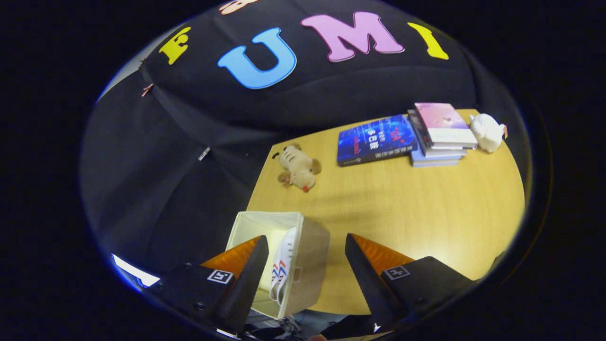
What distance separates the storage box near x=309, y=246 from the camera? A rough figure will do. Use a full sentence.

Measured from the camera, the storage box near x=309, y=246 is 27 centimetres away.

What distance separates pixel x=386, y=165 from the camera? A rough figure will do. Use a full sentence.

Measured from the camera, pixel x=386, y=165 is 43 centimetres away.

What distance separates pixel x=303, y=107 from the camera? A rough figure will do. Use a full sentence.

Measured from the camera, pixel x=303, y=107 is 64 centimetres away.

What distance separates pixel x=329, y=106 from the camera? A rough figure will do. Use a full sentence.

Measured from the camera, pixel x=329, y=106 is 62 centimetres away.

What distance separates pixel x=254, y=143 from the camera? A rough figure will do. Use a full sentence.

Measured from the camera, pixel x=254, y=143 is 90 centimetres away.

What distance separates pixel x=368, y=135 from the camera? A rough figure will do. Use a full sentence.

Measured from the camera, pixel x=368, y=135 is 48 centimetres away.

